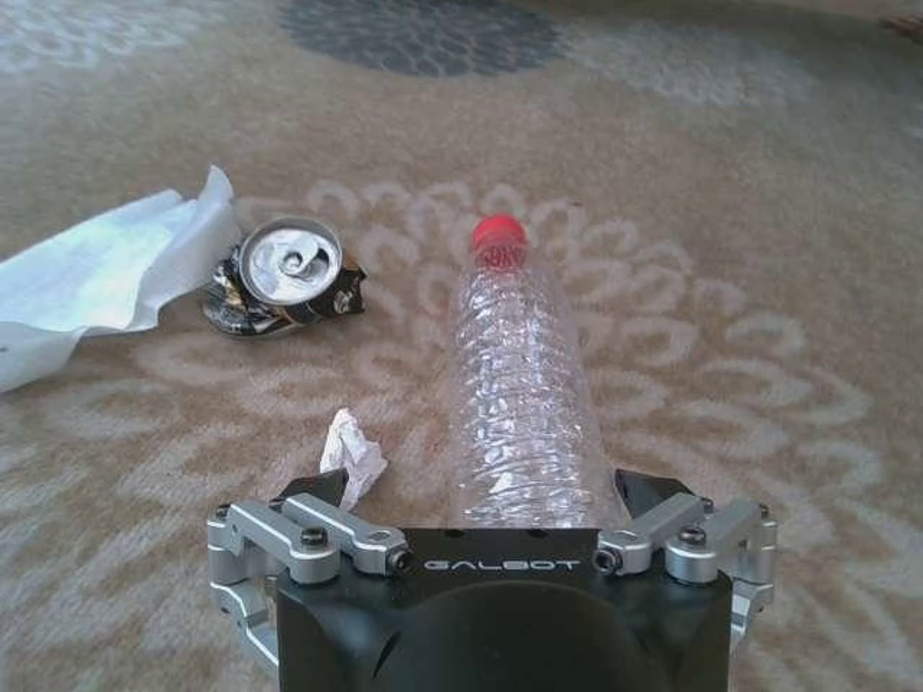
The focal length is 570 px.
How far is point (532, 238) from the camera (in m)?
0.399
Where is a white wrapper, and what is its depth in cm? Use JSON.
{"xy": [103, 274], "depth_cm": 31.9}
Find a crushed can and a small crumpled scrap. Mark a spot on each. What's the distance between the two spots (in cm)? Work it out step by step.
Crushed can: pixel (283, 274), depth ≈ 29.2 cm
Small crumpled scrap: pixel (351, 457), depth ≈ 24.0 cm
Difference across the image ≈ 9.6 cm
Depth difference = 29.2 - 24.0 = 5.2 cm
Distance = sqrt(difference across the image^2 + depth difference^2) = sqrt(9.6^2 + 5.2^2) = 10.9 cm
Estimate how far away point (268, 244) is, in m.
0.298
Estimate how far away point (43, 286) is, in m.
0.309
